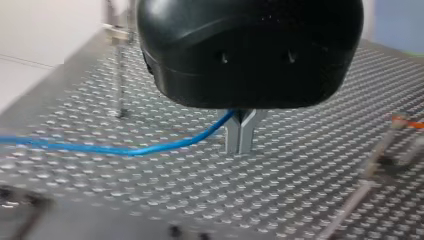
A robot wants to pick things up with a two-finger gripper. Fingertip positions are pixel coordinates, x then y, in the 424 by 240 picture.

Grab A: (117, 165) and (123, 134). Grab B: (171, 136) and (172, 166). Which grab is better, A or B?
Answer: B

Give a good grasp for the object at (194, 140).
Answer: [[176, 162], [177, 137]]

